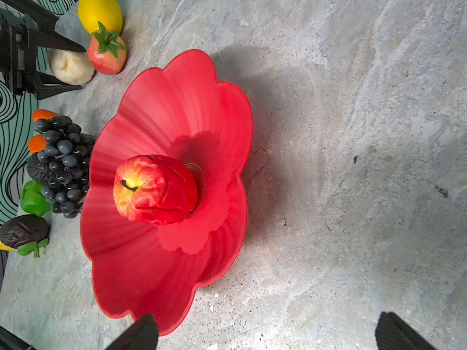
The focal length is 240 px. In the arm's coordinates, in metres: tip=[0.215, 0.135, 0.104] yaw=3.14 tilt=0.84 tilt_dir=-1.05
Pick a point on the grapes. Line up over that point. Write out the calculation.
Grapes: pixel (66, 161)
Where the gripper would land: (330, 292)
Gap right in the image ≈ -0.376 m
Gap up in the image ≈ 0.150 m
Image right, in the arm's axes = (cos(yaw), sin(yaw)) = (cos(3.14), sin(3.14)) = (-1.000, 0.002)
Image up, in the arm's axes = (-sin(yaw), cos(yaw)) = (-0.002, -1.000)
Move = gap right * image right + gap up * image up = -0.376 * (-1.000, 0.002) + 0.150 * (-0.002, -1.000) = (0.376, -0.151) m
New position = tip + move = (0.215, 0.135) + (0.376, -0.151) = (0.591, -0.016) m
Distance to move = sqrt(0.376^2 + (-0.151)^2) = 0.405 m
Lined up to begin with (within 0.02 m)? 0.405 >= 0.02, so no
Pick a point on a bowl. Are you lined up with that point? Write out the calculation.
Bowl: pixel (174, 101)
Where the gripper would land: (330, 292)
Gap right in the image ≈ -0.164 m
Gap up in the image ≈ 0.188 m
Image right, in the arm's axes = (cos(yaw), sin(yaw)) = (cos(3.14), sin(3.14)) = (-1.000, 0.002)
Image up, in the arm's axes = (-sin(yaw), cos(yaw)) = (-0.002, -1.000)
Move = gap right * image right + gap up * image up = -0.164 * (-1.000, 0.002) + 0.188 * (-0.002, -1.000) = (0.164, -0.188) m
New position = tip + move = (0.215, 0.135) + (0.164, -0.188) = (0.379, -0.053) m
Distance to move = sqrt(0.164^2 + (-0.188)^2) = 0.249 m
Lined up (within 0.02 m)? 0.249 >= 0.02, so no
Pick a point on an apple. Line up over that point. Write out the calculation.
Apple: pixel (155, 190)
Where the gripper would land: (330, 292)
Gap right in the image ≈ -0.134 m
Gap up in the image ≈ 0.077 m
Image right, in the arm's axes = (cos(yaw), sin(yaw)) = (cos(3.14), sin(3.14)) = (-1.000, 0.002)
Image up, in the arm's axes = (-sin(yaw), cos(yaw)) = (-0.002, -1.000)
Move = gap right * image right + gap up * image up = -0.134 * (-1.000, 0.002) + 0.077 * (-0.002, -1.000) = (0.134, -0.077) m
New position = tip + move = (0.215, 0.135) + (0.134, -0.077) = (0.349, 0.058) m
Distance to move = sqrt(0.134^2 + (-0.077)^2) = 0.155 m
Lined up to begin with (within 0.02 m)? 0.155 >= 0.02, so no
